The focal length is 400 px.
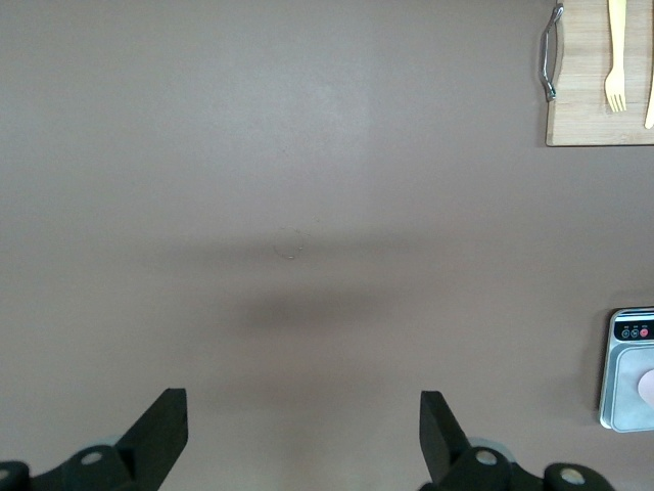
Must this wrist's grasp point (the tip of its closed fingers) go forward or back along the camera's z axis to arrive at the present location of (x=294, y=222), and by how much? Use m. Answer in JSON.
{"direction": "forward", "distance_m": 0.386}

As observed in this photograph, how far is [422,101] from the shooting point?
1.731 ft

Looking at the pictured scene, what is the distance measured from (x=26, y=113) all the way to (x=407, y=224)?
51.7cm

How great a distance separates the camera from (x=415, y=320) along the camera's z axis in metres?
0.593

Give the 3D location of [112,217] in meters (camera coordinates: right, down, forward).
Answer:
(-0.294, -0.044, 0.532)

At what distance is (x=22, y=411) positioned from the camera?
1.907ft

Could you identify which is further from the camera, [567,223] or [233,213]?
[567,223]

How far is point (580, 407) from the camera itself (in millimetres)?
645

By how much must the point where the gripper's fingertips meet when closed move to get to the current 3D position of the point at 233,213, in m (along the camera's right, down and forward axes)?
(-0.122, -0.112, 0.378)

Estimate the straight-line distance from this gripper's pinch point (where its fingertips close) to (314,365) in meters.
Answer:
0.447

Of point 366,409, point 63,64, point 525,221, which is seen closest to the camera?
point 63,64

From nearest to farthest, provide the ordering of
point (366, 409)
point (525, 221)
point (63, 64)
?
1. point (63, 64)
2. point (525, 221)
3. point (366, 409)

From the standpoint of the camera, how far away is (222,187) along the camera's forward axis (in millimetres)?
534

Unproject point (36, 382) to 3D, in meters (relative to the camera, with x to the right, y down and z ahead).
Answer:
(-0.429, 0.193, 0.573)

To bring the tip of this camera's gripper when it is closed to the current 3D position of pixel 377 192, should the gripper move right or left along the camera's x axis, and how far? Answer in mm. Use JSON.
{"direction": "right", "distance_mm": 76}

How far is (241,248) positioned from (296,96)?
0.709 ft

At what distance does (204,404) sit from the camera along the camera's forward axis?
1.962ft

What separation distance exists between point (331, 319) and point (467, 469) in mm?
487

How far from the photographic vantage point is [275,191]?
54.0 centimetres

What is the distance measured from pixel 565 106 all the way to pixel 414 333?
0.381 metres

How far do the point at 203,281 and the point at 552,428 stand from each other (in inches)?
23.89

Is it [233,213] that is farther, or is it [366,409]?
[366,409]

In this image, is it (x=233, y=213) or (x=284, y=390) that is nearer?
(x=233, y=213)

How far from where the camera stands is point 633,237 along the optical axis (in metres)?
0.589

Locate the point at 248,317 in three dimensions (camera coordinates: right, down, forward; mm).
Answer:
(-118, 98, 574)

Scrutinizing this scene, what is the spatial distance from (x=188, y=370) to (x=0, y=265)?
291 millimetres

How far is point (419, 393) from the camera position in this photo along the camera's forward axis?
0.619m
